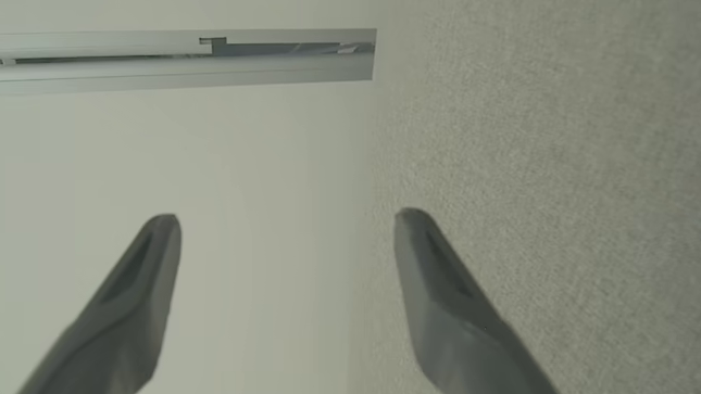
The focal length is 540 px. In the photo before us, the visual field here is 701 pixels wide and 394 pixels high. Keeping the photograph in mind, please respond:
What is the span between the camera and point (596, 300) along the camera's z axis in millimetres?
169

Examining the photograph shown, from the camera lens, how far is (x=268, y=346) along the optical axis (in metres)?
0.87

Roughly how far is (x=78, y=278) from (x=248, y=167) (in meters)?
0.30

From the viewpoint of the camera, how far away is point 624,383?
0.523 ft

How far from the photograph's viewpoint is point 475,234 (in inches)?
9.24

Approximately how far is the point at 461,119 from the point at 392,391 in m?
0.18

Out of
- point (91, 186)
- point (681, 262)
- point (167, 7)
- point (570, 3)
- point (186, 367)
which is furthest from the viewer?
point (186, 367)

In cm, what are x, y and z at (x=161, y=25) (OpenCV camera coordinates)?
(-23.2, -21.1, 62.7)

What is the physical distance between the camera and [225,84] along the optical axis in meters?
0.67

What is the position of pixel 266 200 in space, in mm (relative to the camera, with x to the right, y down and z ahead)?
(-121, 4, 755)

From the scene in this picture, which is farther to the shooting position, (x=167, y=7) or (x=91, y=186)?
(x=91, y=186)

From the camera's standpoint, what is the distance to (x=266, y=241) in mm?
783

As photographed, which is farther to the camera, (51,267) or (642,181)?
(51,267)

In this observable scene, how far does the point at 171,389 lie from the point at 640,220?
86.3 cm

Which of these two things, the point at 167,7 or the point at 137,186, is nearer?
the point at 167,7

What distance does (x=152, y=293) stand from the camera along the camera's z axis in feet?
0.27

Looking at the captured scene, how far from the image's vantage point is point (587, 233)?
0.563 feet

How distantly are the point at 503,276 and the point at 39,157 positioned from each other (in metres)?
0.65

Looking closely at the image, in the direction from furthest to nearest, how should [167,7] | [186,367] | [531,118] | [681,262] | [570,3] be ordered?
[186,367], [167,7], [531,118], [570,3], [681,262]

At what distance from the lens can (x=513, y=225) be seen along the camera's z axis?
20.8 centimetres

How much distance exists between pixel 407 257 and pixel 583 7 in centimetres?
11.5

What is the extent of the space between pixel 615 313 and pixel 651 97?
0.200ft

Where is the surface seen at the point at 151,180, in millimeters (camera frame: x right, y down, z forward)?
(-274, -23, 707)
